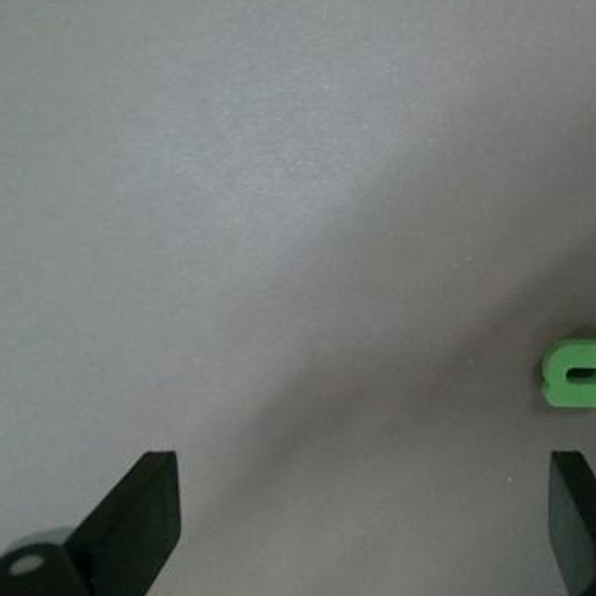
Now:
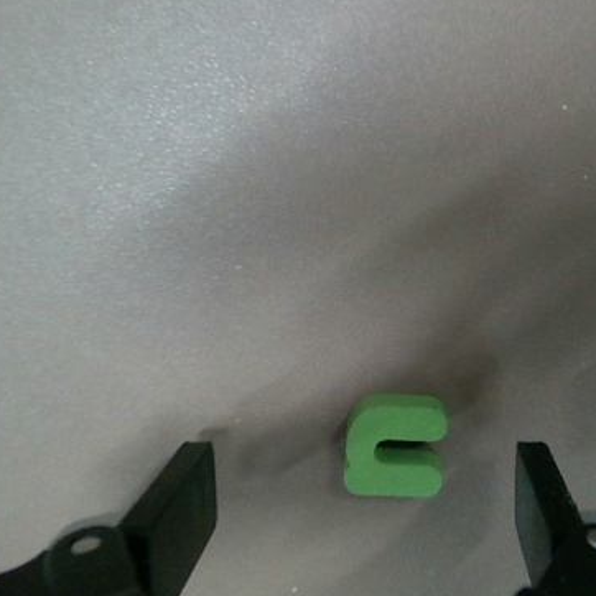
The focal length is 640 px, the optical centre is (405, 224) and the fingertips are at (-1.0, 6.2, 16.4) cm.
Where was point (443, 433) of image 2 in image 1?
out of view
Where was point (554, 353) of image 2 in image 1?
out of view
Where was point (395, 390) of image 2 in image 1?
[574, 334]
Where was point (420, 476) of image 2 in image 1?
out of view
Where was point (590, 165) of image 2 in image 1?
out of view
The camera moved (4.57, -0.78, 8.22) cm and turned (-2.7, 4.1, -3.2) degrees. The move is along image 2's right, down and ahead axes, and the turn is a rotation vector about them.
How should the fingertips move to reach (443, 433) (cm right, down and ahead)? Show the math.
In image 1: out of view, so can't triangulate
Depth by eye ≈ 15.3 cm
Right of the camera = (x − centre x) × depth ÷ focal length = (443 − 405) × 15.3 ÷ 640 = 0.9 cm
Down from the camera = (y − centre y) × depth ÷ focal length = (433 − 224) × 15.3 ÷ 640 = 5.0 cm
From the fingertips = (right, down, depth) − fingertips = (0.9, 5.0, 15.3) − (-1.0, 6.2, 16.4) = (1.9, -1.2, -1.1) cm
Between the fingers? maybe
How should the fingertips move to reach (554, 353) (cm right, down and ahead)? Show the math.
In image 1: out of view, so can't triangulate
Depth by eye ≈ 15.9 cm
Right of the camera = (x − centre x) × depth ÷ focal length = (554 − 405) × 15.9 ÷ 640 = 3.7 cm
Down from the camera = (y − centre y) × depth ÷ focal length = (353 − 224) × 15.9 ÷ 640 = 3.2 cm
From the fingertips = (right, down, depth) − fingertips = (3.7, 3.2, 15.9) − (-1.0, 6.2, 16.4) = (4.7, -3.0, -0.5) cm
Between the fingers? no
